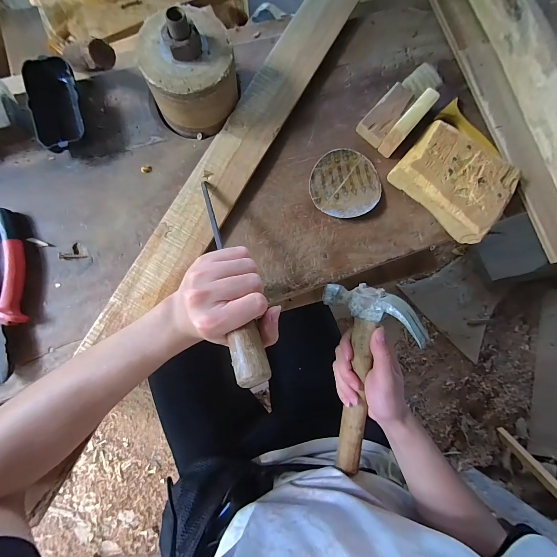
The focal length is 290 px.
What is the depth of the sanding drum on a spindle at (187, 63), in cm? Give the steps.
Edge pixels: (187, 4), (187, 137)
Actual span across the line of sight ≈ 14.8 cm
Span in pixels = 137 - 4 = 133 px
Distance from the camera = focal length × actual span / span in pixels = 290 × 14.8 / 133 = 32.3 cm
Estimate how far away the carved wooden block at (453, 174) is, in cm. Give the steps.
Edge pixels: (415, 144), (499, 218)
Actual span across the line of sight ≈ 14.2 cm
Span in pixels = √((499 - 415)² + (218 - 144)²) = 112 px
Distance from the camera = focal length × actual span / span in pixels = 290 × 14.2 / 112 = 36.8 cm
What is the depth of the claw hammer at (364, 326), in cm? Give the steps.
Edge pixels: (337, 283), (352, 476)
Actual span across the line of sight ≈ 23.8 cm
Span in pixels = √((352 - 337)² + (476 - 283)²) = 194 px
Distance from the camera = focal length × actual span / span in pixels = 290 × 23.8 / 194 = 35.6 cm
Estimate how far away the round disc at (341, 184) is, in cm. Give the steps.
Edge pixels: (308, 184), (381, 184)
Actual span across the line of sight ≈ 9.3 cm
Span in pixels = 381 - 308 = 73 px
Distance from the camera = focal length × actual span / span in pixels = 290 × 9.3 / 73 = 36.9 cm
